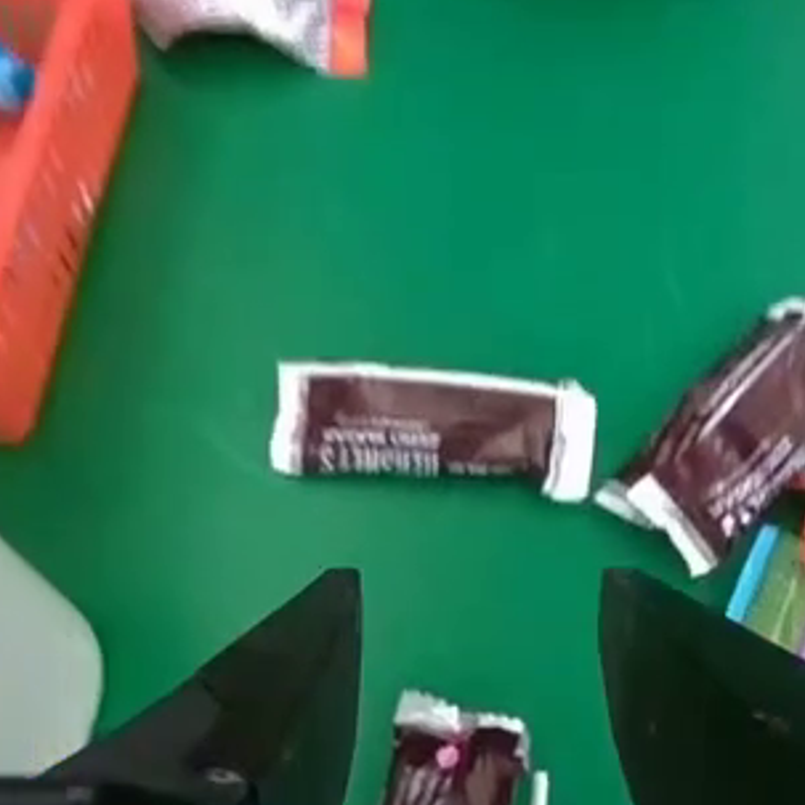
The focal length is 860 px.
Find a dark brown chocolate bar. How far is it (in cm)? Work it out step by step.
Location: (755, 415)
Opposite edges: (700, 382), (797, 469)
Apparent size = √((797 - 700)² + (469 - 382)²) = 130 px
True size ≈ 3.0 cm
Depth = focal length · true size / apparent size = 860 · 3.0 / 130 = 19.8 cm
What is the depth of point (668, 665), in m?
0.081
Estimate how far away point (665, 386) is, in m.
0.219
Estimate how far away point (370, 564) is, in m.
0.208
